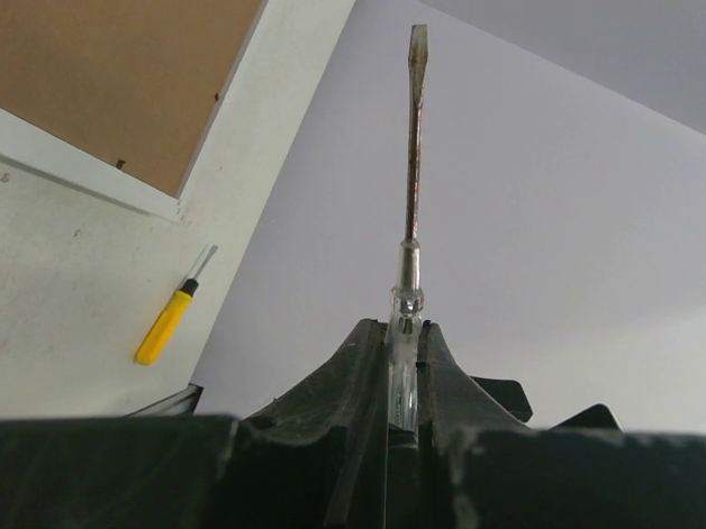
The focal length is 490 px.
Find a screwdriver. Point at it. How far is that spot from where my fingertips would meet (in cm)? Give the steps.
Where the fingertips would meet: pixel (402, 331), depth: about 14.9 cm
Screwdriver: pixel (164, 326), depth: about 49.8 cm
Forward = object depth - fingertip depth = 49.8 - 14.9 = 34.9 cm
Right of the fingertips: about -25.6 cm
Down from the fingertips: about 3.5 cm
Straight-line distance = sqrt(forward^2 + right^2 + down^2) = sqrt(34.9^2 + (-25.6)^2 + 3.5^2) = 43.4 cm
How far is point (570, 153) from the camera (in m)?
0.846
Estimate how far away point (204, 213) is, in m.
0.513
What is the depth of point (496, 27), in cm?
82.2
